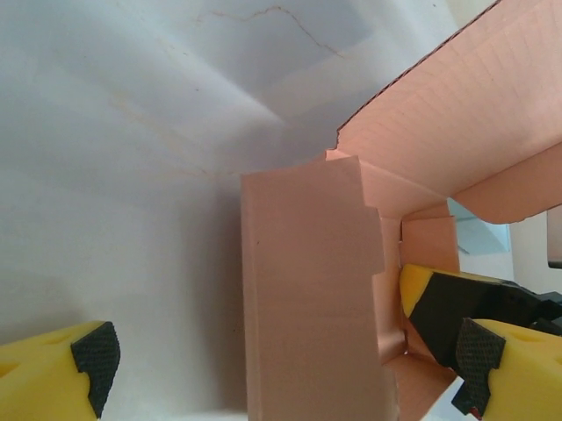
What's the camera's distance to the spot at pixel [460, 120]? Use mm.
140 mm
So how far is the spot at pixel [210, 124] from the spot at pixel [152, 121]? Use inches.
1 in
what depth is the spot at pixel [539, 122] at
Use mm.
159 mm
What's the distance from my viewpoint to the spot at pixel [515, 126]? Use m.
0.16 m
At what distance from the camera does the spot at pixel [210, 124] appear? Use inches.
6 in
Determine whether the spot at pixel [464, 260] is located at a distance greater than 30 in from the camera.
nope
